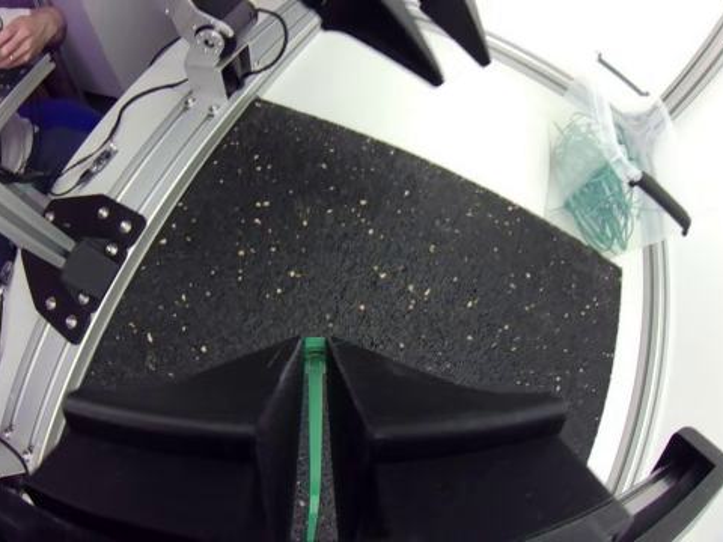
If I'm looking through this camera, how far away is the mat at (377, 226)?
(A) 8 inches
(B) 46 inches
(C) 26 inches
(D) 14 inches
(D) 14 inches
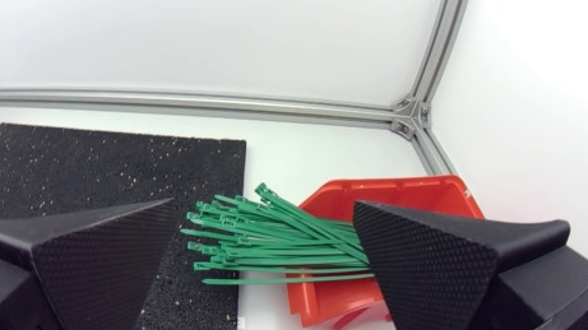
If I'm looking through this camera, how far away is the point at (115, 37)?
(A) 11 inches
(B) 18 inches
(B) 18 inches
